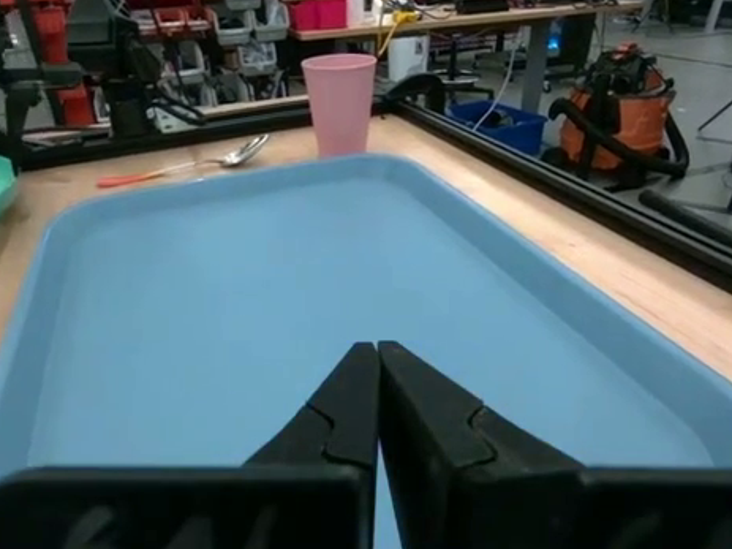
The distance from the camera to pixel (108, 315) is 1.1 feet.
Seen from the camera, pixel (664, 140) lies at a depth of 9.1 feet.
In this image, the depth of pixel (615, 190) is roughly 8.6 feet.
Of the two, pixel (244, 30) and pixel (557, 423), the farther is pixel (244, 30).
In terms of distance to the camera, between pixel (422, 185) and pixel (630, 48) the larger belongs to pixel (630, 48).
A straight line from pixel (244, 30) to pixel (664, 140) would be 7.2 feet long.
